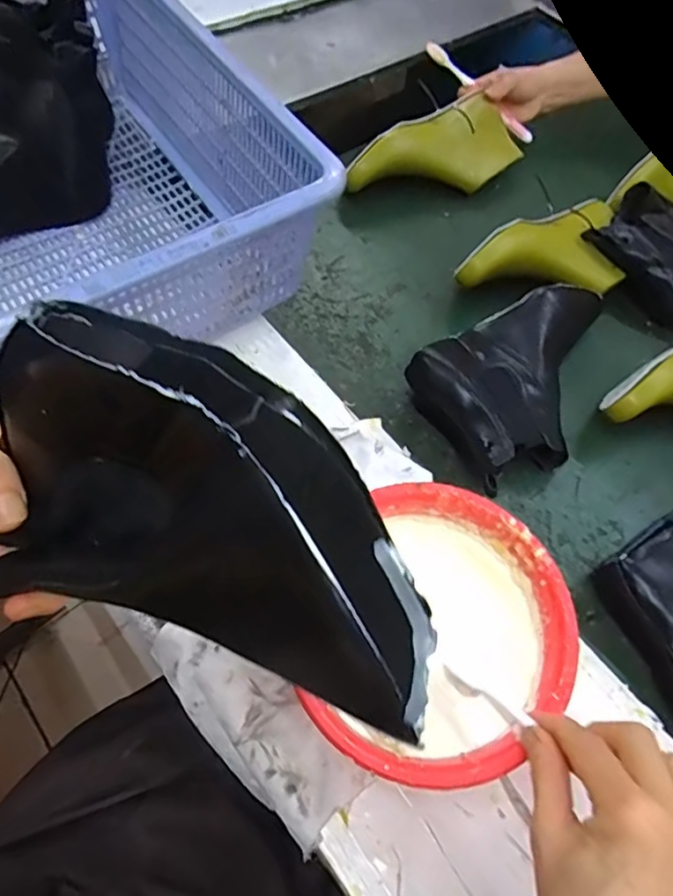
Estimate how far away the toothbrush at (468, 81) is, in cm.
80.1
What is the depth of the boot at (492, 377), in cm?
59.4
